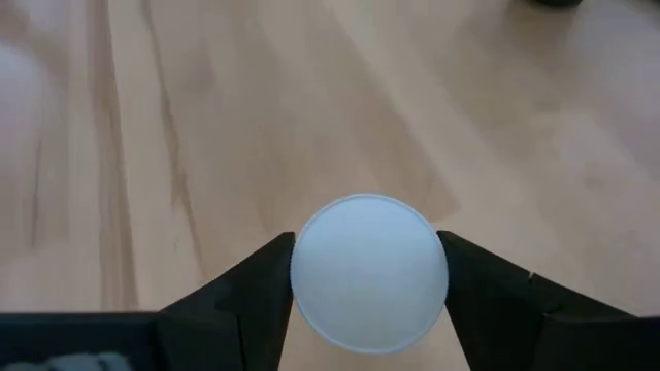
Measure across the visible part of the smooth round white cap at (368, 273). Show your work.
Real size ~ 4.4 cm
Opposite edges: (291, 273), (447, 273)
Size in pixels = 447 - 291 = 156 px
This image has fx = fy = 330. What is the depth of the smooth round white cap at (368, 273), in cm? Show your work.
Depth = focal length * real size / size in pixels = 330 * 4.4 / 156 = 9.3 cm
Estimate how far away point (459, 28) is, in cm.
33.6
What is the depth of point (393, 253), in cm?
9.4
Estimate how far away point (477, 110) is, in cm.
28.5
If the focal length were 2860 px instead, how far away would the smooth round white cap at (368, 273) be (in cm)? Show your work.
Depth = focal length * real size / size in pixels = 2860 * 4.4 / 156 = 80.7 cm
